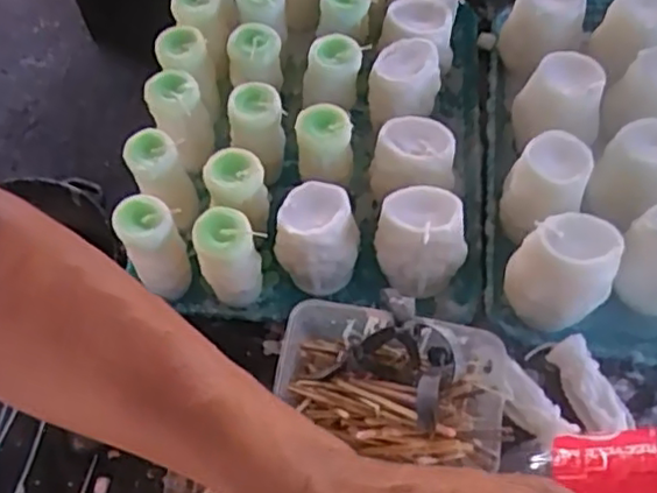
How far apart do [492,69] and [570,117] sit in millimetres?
161

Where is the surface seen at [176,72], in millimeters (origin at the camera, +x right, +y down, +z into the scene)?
(-154, -176, 727)

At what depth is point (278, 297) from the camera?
712 mm

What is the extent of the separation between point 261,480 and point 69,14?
189.8cm

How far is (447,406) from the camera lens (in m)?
0.552

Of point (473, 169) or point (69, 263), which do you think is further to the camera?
point (473, 169)

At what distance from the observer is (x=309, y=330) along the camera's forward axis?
0.605 metres

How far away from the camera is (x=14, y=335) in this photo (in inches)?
13.77

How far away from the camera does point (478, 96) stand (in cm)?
83.9

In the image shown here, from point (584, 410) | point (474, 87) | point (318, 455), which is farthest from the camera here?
point (474, 87)

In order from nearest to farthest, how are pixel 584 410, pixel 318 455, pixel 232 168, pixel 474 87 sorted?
1. pixel 318 455
2. pixel 584 410
3. pixel 232 168
4. pixel 474 87

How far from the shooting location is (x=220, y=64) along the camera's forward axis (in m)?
0.808

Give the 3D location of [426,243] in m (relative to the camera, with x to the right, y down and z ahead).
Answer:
(0.086, -0.003, 0.636)

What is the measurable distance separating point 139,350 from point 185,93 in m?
0.412

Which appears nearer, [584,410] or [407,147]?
[584,410]

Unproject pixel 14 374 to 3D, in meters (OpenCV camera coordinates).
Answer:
(-0.160, 0.065, 0.366)

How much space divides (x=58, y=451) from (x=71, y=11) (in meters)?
1.624

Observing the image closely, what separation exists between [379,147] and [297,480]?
1.391 feet

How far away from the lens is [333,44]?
735 millimetres

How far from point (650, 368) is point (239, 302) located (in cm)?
38.3

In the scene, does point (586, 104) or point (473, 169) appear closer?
point (586, 104)

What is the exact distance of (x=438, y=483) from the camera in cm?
32.6

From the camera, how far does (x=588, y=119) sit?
699 mm
